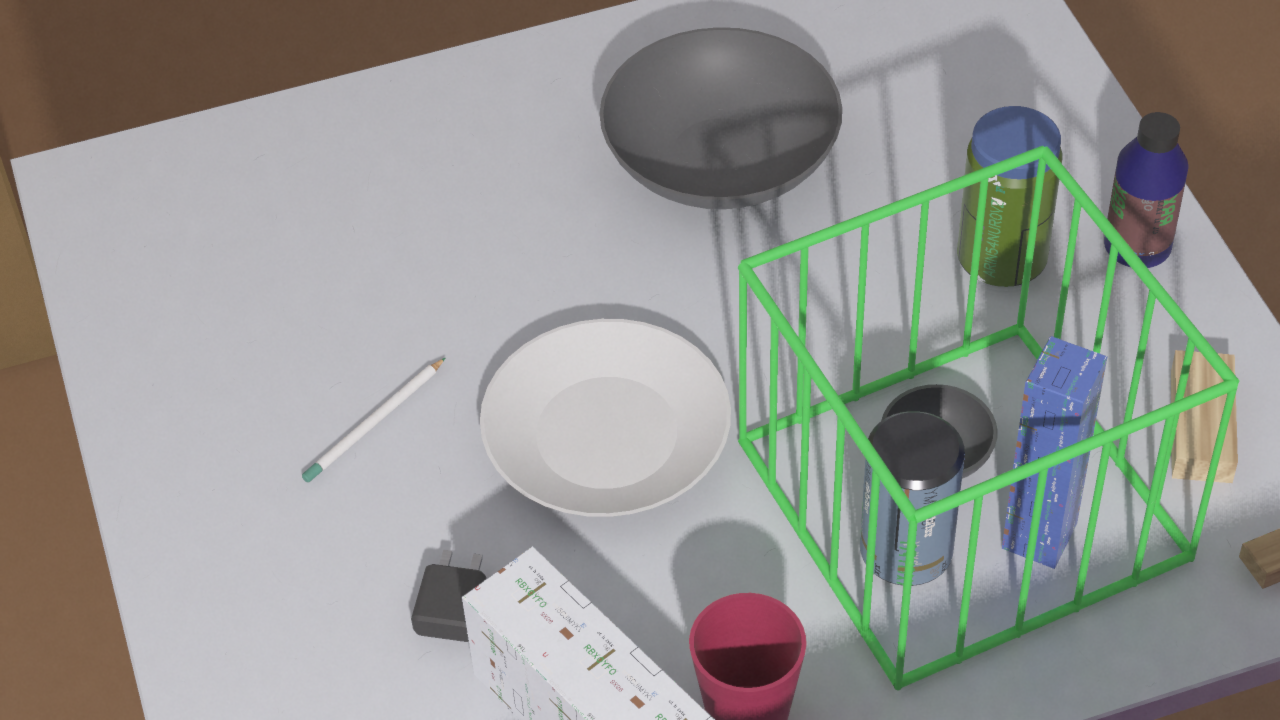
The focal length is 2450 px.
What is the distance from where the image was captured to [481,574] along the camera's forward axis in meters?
1.711

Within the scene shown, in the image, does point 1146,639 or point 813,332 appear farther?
point 813,332

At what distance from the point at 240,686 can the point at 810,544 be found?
0.409m

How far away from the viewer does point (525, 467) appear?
5.849 feet

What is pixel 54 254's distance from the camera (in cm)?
194.7

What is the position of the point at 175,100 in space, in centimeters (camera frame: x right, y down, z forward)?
(-61.5, -34.4, 325.0)

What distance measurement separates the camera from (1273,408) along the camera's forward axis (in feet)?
5.939

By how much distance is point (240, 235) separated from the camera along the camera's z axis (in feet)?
6.408

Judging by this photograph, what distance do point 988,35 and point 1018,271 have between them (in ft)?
0.938

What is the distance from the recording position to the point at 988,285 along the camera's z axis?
6.216ft

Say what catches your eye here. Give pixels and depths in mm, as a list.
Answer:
- jar (1009,195): 1807 mm
- plug (445,598): 1698 mm

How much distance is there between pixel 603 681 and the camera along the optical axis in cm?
156.7

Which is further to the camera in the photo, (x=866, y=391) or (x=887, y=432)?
(x=866, y=391)

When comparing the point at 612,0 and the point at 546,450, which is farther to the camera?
the point at 612,0

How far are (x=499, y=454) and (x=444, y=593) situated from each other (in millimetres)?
127

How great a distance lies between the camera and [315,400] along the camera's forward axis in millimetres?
1844

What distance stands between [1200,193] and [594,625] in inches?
67.14

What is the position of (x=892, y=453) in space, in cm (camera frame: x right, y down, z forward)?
(16.9, 6.3, 164.3)
